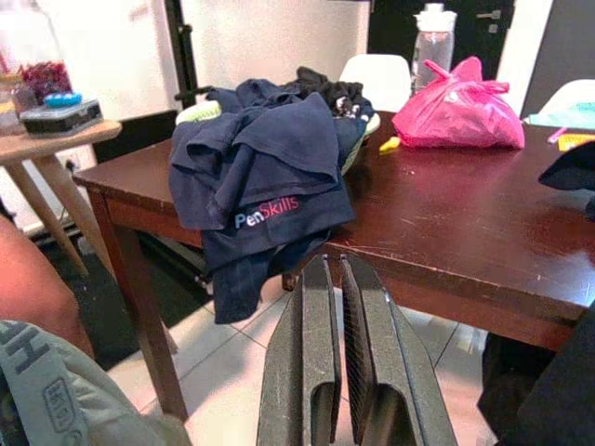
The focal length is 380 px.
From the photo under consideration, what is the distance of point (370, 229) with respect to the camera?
0.426m

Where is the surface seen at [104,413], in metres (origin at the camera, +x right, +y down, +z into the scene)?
(-0.137, 0.137, 0.257)

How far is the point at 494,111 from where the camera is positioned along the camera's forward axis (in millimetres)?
625

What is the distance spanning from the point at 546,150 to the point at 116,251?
2.502 ft

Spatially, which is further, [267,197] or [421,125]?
[421,125]

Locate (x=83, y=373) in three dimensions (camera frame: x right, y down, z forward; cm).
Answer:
(-15.8, 11.4, 26.8)

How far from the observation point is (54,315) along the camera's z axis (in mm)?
525

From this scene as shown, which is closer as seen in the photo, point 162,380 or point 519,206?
point 519,206

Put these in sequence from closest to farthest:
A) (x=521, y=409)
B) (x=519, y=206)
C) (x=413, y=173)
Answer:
1. (x=521, y=409)
2. (x=519, y=206)
3. (x=413, y=173)

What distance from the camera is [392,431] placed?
0.225ft

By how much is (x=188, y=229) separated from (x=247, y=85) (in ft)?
0.942

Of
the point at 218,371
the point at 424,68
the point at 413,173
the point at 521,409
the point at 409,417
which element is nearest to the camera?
the point at 409,417

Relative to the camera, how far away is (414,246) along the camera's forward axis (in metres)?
0.395

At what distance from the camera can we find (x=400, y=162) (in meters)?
0.630

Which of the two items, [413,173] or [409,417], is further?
[413,173]

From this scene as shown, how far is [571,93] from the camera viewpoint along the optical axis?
1087 mm

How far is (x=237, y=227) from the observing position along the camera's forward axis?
41.1cm

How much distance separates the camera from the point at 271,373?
7.2 centimetres

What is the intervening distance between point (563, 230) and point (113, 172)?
2.065 ft

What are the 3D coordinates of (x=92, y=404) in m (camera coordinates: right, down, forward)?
(-0.144, 0.129, 0.255)

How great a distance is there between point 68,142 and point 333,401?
0.830 meters

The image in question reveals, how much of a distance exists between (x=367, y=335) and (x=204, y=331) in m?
1.143

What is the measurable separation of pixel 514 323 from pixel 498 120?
1.322 ft
